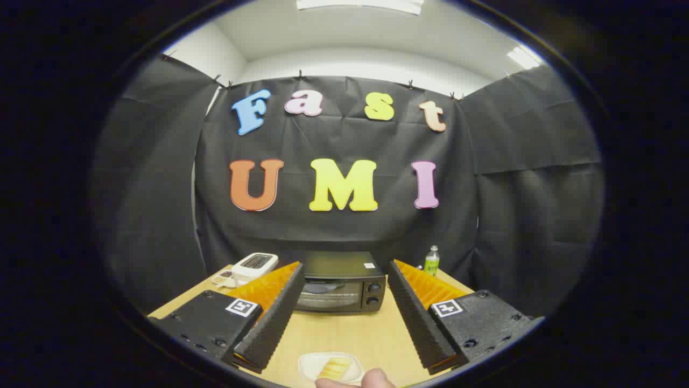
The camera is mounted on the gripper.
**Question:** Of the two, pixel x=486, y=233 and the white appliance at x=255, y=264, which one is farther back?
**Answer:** Pixel x=486, y=233.

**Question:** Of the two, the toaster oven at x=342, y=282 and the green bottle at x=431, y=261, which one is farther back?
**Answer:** The green bottle.

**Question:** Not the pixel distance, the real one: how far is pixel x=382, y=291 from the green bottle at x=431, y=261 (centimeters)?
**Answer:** 29.8 centimeters.

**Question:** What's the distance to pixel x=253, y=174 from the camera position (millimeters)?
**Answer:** 809 millimeters.

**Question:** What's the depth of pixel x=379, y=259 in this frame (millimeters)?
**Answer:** 860 millimeters.

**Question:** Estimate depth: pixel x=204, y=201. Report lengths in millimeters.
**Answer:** 708 millimeters.

